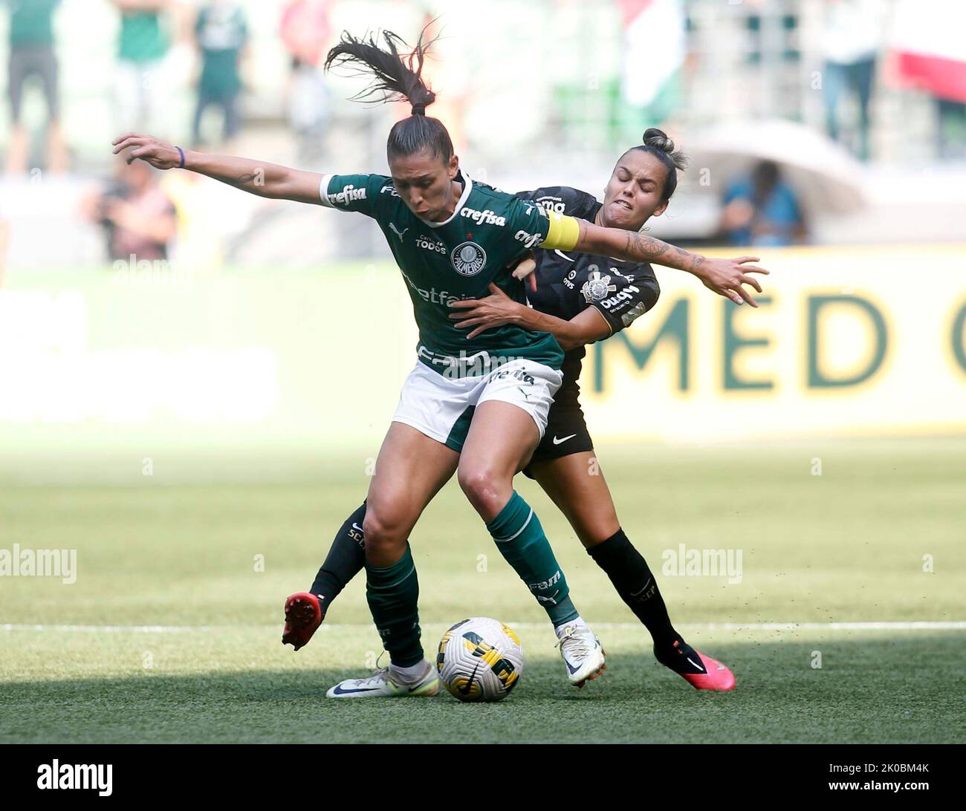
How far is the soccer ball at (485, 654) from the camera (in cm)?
553.9
